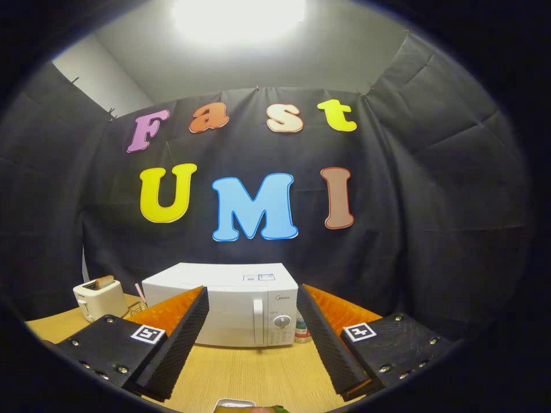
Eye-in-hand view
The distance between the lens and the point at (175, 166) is 31.9 inches.
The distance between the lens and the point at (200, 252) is 29.3 inches.
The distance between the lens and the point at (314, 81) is 64.0 inches.
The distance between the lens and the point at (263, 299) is 14.8 inches.
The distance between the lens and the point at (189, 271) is 19.4 inches.
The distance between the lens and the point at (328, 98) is 36.7 inches.
